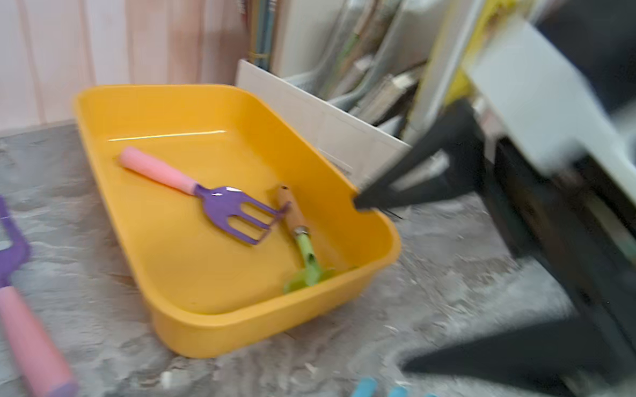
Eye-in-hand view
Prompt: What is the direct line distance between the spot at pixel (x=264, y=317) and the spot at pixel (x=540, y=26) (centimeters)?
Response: Best guess: 20.1 cm.

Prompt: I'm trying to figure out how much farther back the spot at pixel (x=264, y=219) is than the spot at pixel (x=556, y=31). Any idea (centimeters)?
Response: 28.9 cm.

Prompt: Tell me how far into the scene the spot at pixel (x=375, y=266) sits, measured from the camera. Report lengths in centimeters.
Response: 31.1 cm or so.

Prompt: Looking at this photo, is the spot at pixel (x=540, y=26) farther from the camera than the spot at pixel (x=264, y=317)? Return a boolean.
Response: false

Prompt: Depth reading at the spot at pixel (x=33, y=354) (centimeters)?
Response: 20.9 cm.

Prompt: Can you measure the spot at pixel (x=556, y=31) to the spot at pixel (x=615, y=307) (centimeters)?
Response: Close to 9.4 cm.

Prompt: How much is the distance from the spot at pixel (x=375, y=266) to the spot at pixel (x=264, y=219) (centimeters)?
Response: Roughly 15.3 cm in a straight line.

